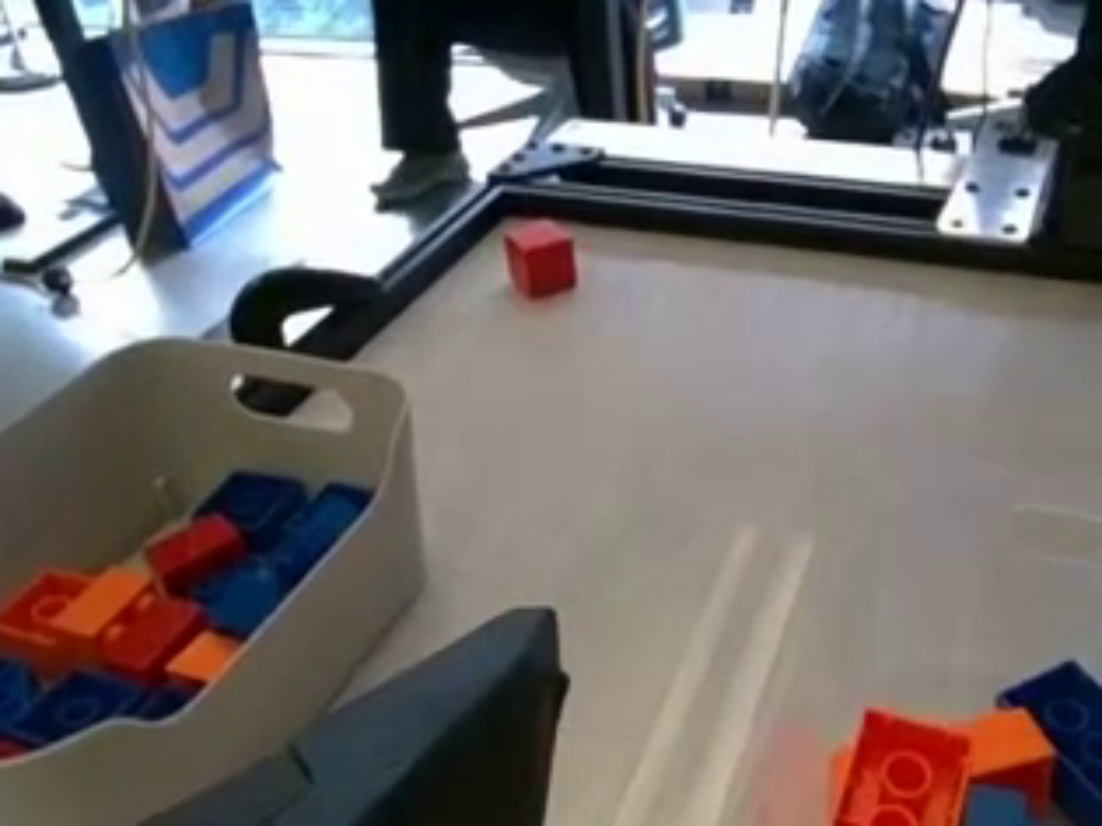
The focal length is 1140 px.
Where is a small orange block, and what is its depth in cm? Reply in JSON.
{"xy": [85, 617], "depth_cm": 39.3}
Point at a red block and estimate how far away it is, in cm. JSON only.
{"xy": [201, 547], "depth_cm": 41.9}
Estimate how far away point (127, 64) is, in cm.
256.2
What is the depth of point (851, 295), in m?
0.632
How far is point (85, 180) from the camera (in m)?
3.072
